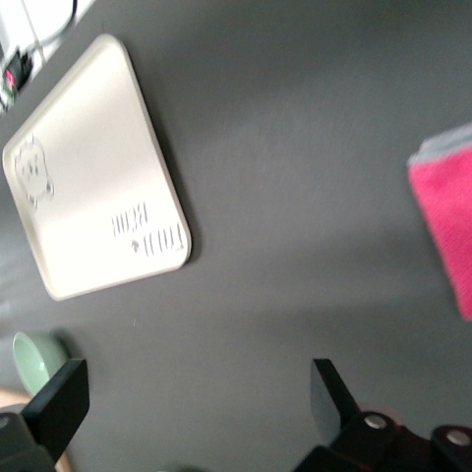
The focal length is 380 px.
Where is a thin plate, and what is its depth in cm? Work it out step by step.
Pixel: (103, 221)
Edge pixels: (56, 85), (124, 281)
Apparent size = sqrt((124 - 56)**2 + (281 - 85)**2) = 207 px
Actual size ~ 27.4 cm
Depth = focal length * actual size / apparent size = 380 * 27.4 / 207 = 50.3 cm
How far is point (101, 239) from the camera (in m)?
0.526
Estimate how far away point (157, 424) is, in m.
0.562
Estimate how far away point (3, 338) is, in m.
0.912
